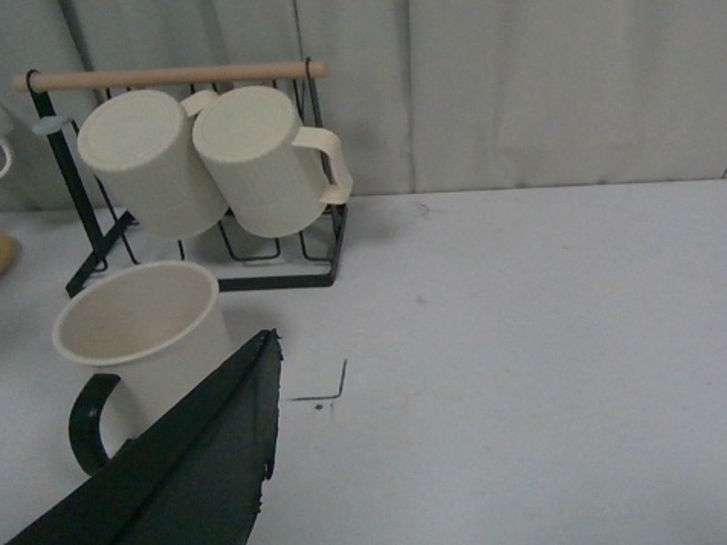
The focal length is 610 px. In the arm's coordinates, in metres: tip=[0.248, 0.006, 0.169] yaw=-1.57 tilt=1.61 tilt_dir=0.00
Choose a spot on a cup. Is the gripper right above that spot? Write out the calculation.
Cup: pixel (252, 142)
Going straight down, the gripper lands: below the picture
Gap right in the picture ≈ -0.153 m
Gap up in the picture ≈ 0.314 m
Picture right, in the arm's axes = (cos(yaw), sin(yaw)) = (cos(-1.57), sin(-1.57)) = (0.001, -1.000)
Picture up, in the arm's axes = (-sin(yaw), cos(yaw)) = (1.000, 0.001)
Move = gap right × picture right + gap up × picture up = -0.153 × (0.001, -1.000) + 0.314 × (1.000, 0.001) = (0.314, 0.153) m
Goal = tip + move = (0.248, 0.006) + (0.314, 0.153) = (0.562, 0.159) m
Length of the move = √(0.314² + 0.153²) = 0.349 m
Lined up (within 0.02 m)? 0.349 ≥ 0.02, so no
